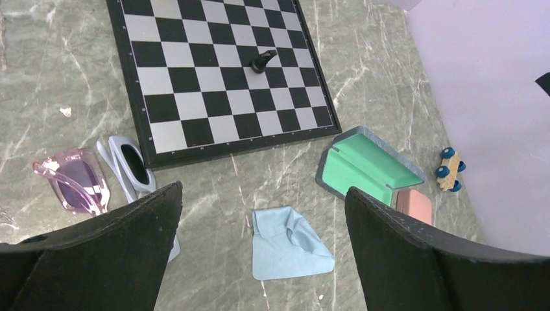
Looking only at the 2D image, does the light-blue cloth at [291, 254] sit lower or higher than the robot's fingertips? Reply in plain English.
The light-blue cloth at [291, 254] is lower in the 2D image.
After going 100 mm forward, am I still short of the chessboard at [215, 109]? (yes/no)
Yes.
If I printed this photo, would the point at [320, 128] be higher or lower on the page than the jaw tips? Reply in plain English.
The point at [320, 128] is higher in the photo.
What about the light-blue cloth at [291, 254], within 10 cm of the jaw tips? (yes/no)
No.
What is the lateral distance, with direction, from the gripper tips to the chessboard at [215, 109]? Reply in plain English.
The left-right offset of the chessboard at [215, 109] with respect to the end effector is 7.4 cm to the left.
